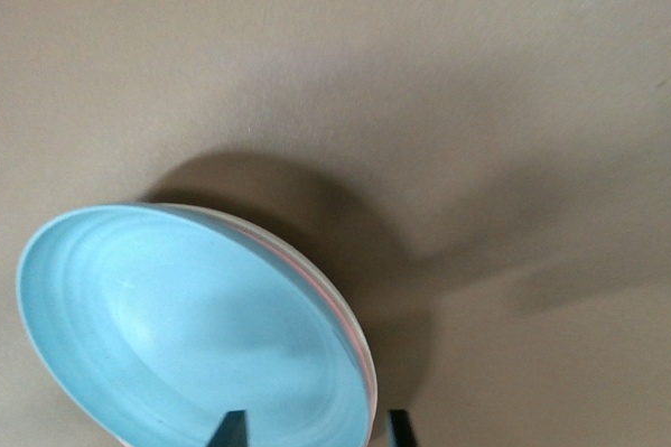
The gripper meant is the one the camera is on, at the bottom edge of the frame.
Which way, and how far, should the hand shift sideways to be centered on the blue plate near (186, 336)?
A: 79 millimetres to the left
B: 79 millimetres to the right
A

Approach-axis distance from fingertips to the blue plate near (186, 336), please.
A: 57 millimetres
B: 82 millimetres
B

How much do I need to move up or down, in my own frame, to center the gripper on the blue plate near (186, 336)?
13 millimetres up

